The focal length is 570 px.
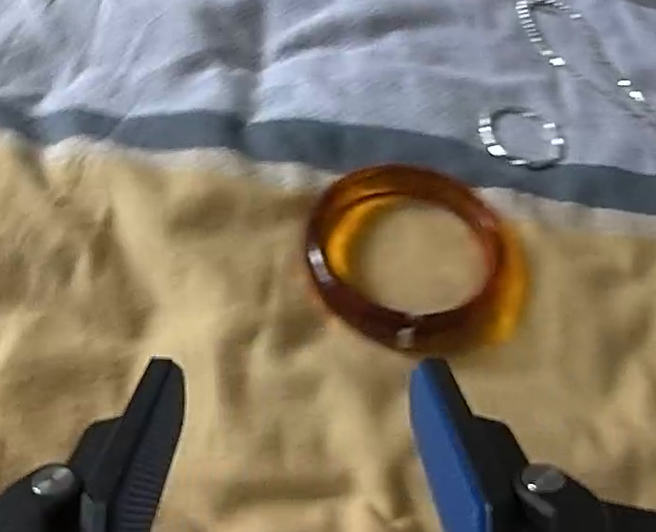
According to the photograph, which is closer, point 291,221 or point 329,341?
point 329,341

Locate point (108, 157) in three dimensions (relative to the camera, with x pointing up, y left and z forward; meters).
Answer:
(0.043, 0.088, 0.213)

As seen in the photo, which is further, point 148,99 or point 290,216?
point 148,99

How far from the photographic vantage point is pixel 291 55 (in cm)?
26.4

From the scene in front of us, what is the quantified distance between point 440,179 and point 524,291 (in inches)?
2.17

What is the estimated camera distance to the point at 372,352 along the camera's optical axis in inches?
7.40

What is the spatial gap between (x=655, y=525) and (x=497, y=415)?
111 millimetres

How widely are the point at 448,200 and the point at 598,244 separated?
0.228 ft

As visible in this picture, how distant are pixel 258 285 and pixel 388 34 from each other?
0.17 metres

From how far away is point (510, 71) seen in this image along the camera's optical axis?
0.915ft

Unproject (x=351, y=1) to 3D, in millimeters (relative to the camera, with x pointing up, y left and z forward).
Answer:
(147, -14, 293)

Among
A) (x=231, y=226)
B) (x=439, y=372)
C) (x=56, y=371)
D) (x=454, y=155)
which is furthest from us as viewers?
(x=454, y=155)

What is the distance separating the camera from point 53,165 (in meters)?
0.21

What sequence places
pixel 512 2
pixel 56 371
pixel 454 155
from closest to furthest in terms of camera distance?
1. pixel 56 371
2. pixel 454 155
3. pixel 512 2

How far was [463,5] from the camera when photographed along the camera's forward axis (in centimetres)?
30.7

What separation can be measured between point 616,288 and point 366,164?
0.12 metres

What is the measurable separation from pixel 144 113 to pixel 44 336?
4.32 inches

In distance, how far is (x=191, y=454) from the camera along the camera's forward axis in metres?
0.16

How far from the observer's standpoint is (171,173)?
0.696 feet

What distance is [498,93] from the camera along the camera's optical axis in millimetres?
266

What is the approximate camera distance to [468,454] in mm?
87

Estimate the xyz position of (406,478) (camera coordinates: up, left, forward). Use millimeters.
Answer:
(-66, -25, 167)

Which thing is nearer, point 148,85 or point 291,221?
point 291,221
